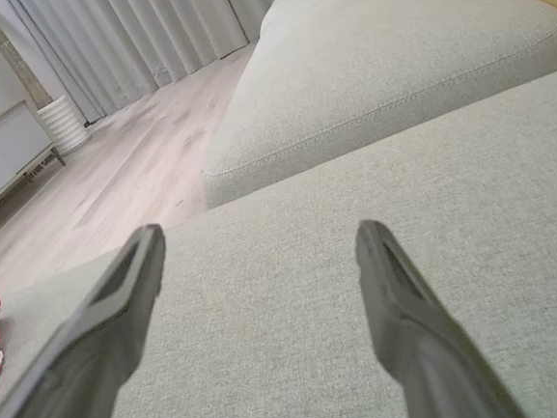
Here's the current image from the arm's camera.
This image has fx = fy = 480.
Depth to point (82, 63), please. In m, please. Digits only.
3.95
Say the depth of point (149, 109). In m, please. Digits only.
3.43
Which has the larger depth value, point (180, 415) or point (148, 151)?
point (148, 151)
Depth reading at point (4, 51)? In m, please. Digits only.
3.18
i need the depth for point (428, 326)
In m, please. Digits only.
0.08
